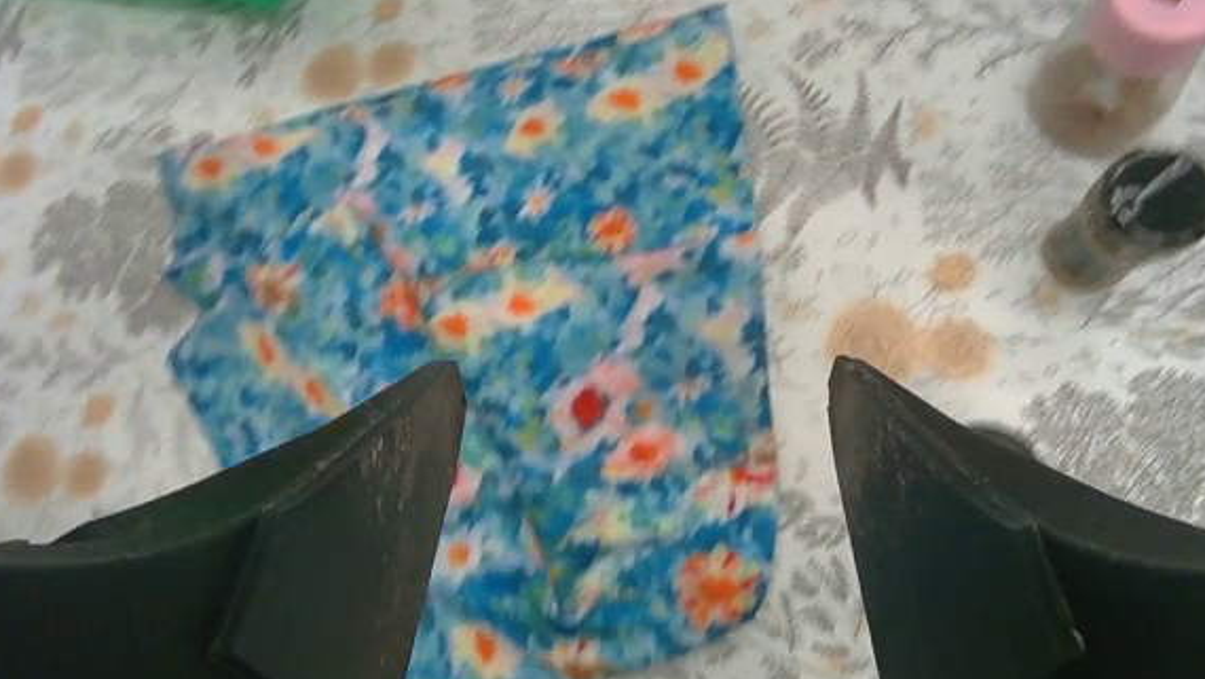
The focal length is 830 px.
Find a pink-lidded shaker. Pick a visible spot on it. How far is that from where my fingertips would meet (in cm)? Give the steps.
Where the fingertips would meet: at (644, 380), depth ~ 14.9 cm
Pink-lidded shaker: at (1113, 75), depth ~ 35.0 cm
Ahead = object depth - fingertip depth = 35.0 - 14.9 = 20.1 cm
Right of the fingertips ~ 19.7 cm
Down from the fingertips ~ -10.3 cm
Total distance = sqrt(ahead**2 + right**2 + down**2) = sqrt(20.1**2 + 19.7**2 + (-10.3)**2) = 30.0 cm
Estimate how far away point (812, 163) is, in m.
0.443
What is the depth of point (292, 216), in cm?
49.0
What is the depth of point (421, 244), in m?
0.465
